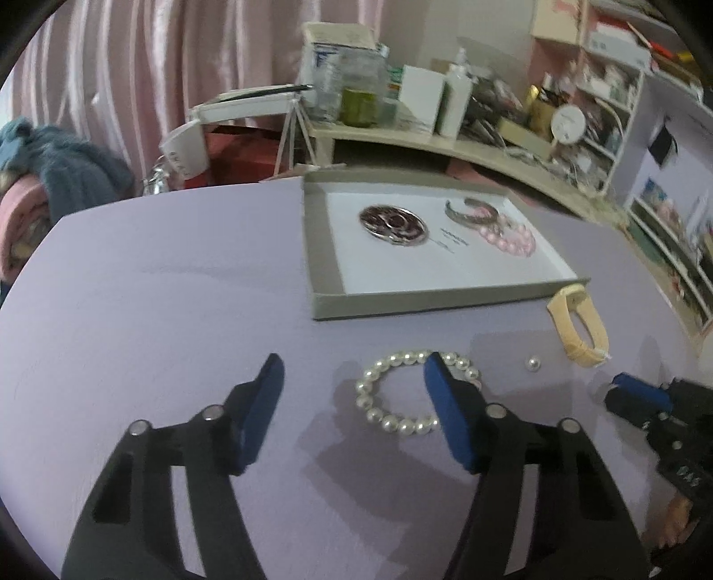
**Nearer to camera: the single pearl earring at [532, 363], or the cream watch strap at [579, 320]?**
The single pearl earring

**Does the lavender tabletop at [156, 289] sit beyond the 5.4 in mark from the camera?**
Yes

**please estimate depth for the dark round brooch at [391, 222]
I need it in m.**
0.269 m

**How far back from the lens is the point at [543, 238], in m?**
0.290 m

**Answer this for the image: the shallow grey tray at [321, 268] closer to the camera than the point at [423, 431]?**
No

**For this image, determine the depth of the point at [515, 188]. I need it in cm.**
62.2 cm

